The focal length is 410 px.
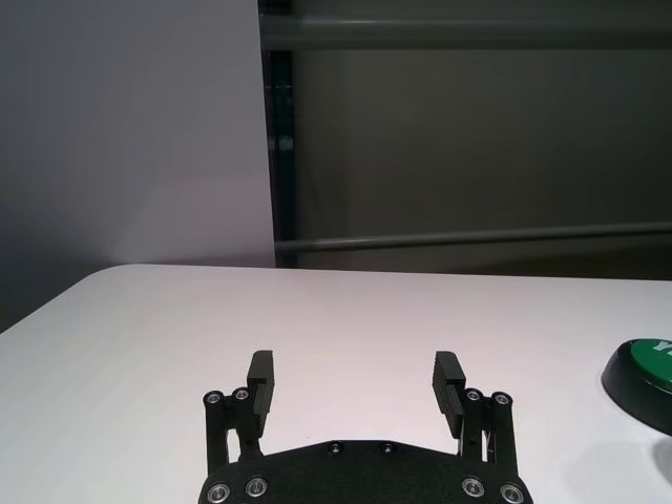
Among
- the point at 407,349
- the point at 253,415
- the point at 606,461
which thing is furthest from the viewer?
the point at 407,349

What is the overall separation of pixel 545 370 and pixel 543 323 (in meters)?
0.082

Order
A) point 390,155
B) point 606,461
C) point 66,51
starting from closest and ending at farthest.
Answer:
1. point 606,461
2. point 66,51
3. point 390,155

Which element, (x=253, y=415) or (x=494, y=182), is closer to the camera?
(x=253, y=415)

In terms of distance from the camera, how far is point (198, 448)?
0.917 ft

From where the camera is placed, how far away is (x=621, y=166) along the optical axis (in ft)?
3.045

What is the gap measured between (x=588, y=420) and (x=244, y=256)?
0.444m

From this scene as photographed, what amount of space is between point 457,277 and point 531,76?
57.7 cm

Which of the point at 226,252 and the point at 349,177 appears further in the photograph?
the point at 349,177

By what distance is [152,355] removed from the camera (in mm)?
380

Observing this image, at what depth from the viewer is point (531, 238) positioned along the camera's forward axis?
0.771m

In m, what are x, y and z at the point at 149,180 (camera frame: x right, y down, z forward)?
(-0.240, -0.094, 0.538)

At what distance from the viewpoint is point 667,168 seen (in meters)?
0.927

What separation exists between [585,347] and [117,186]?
573 millimetres

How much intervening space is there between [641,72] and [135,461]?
1.101 m

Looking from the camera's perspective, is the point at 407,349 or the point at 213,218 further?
the point at 213,218

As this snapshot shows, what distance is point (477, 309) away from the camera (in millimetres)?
455

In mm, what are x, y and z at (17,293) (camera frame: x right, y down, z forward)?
(-457, 61, 590)

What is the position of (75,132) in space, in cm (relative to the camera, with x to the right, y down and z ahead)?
(-32.1, -14.8, 50.8)

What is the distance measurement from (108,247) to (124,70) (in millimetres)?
236

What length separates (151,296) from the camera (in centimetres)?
48.8

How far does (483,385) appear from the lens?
0.339 meters

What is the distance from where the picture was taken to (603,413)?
308 mm
